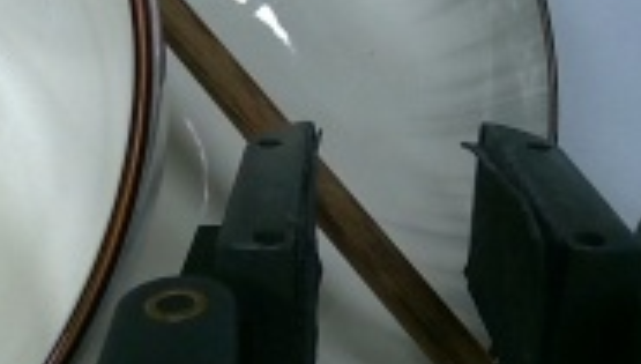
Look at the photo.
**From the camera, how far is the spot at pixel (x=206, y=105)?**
140 millimetres

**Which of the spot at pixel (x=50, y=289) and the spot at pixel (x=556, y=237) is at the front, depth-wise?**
the spot at pixel (x=556, y=237)

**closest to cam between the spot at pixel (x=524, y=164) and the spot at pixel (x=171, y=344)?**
the spot at pixel (x=171, y=344)

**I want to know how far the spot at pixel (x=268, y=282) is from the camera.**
72 millimetres

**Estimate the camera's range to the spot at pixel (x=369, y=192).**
141 millimetres

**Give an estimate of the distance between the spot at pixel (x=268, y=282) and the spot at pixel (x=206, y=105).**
74 millimetres

